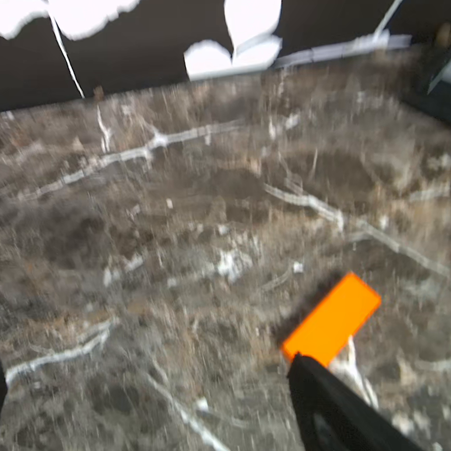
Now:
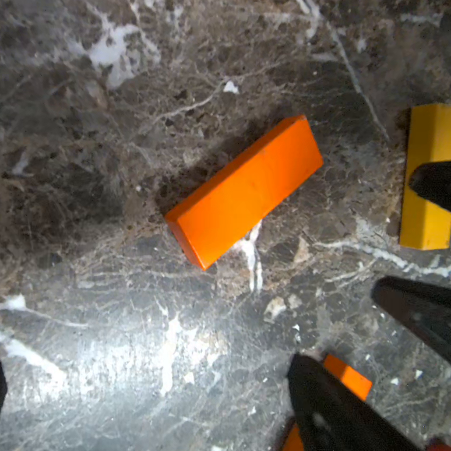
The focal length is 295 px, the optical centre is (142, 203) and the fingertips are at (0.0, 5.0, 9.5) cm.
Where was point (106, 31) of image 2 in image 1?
[222, 255]
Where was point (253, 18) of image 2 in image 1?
[298, 229]
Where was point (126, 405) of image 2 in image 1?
out of view
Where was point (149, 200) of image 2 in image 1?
[265, 337]
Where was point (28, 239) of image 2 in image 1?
[203, 364]
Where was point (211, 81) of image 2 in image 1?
[284, 265]
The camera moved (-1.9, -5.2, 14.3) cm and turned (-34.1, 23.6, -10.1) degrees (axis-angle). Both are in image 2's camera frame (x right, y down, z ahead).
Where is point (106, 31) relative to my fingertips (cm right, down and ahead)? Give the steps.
In image 1: (222, 255)
Lens distortion: small, but non-square pixels can throw off triangulation
Depth ≈ 13.0 cm
Right of the camera ≈ -1.6 cm
Down from the camera ≈ -7.1 cm
From the fingertips = (right, down, depth) - fingertips = (-1.6, -7.1, 13.0) - (0.0, 5.0, 9.5) = (-1.6, -12.1, 3.5) cm
Would the fingertips close on that exact spot? no
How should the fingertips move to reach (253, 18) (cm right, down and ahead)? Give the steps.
In image 1: (298, 229)
Lens distortion: small
Corrected for the turn = (298, 229) rotated by (34.1, -23.6, 10.1) degrees = (179, 64)
Shift in x = 179 - 253 = -74 px
Pixels from centre = 179 - 142 = 37 px
Depth = (focal length * move right - pixels from centre * move ahead) / shift = (295 * (-1.9) - 37 * 14.3) / (-74) = (-560.5 - 529.1) / (-74) = -1089.6 / (-74) = 14.7 cm
Right of the camera ≈ 5.6 cm
Down from the camera ≈ -8.6 cm
From the fingertips = (right, down, depth) - fingertips = (5.6, -8.6, 14.7) - (0.0, 5.0, 9.5) = (5.6, -13.6, 5.2) cm
Would the fingertips close on that exact spot? no
